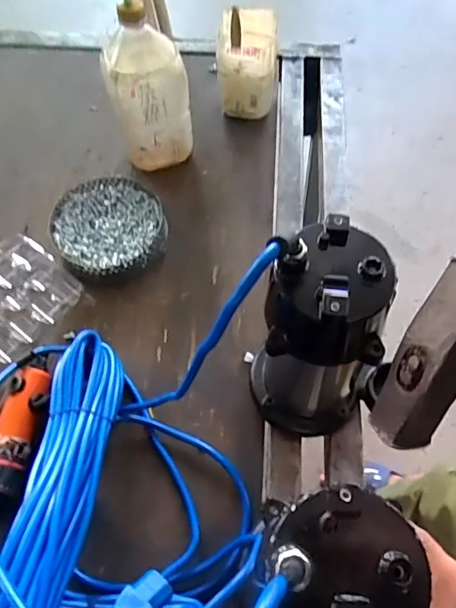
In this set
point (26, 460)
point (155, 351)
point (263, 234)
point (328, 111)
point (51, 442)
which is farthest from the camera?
point (328, 111)

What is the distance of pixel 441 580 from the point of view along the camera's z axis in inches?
15.74

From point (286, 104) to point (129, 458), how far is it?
559 mm

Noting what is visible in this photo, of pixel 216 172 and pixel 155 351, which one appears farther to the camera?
pixel 216 172

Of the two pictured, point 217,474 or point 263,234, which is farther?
point 263,234

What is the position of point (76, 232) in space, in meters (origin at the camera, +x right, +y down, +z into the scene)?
(-0.187, -0.088, 0.637)

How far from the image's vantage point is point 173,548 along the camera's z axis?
1.542 feet

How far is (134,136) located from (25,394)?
349 mm

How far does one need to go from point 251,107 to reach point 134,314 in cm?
36.5

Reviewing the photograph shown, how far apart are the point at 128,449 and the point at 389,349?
1.118 metres

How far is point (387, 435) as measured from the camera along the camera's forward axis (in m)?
0.301

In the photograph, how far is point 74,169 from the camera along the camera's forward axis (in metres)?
0.748

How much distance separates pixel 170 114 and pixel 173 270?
0.204 meters

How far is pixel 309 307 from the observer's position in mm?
338

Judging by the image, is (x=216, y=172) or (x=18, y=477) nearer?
(x=18, y=477)

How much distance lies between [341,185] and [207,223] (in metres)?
0.197

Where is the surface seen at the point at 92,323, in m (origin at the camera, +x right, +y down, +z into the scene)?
(-0.159, 0.023, 0.601)

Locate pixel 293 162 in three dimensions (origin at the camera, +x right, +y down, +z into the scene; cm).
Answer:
(9.6, -20.6, 72.9)

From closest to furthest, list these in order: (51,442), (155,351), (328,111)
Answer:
(51,442)
(155,351)
(328,111)

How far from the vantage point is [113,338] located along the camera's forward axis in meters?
0.591

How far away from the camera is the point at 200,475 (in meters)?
0.517

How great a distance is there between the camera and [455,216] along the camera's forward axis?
79.14 inches

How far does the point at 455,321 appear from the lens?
0.856 feet
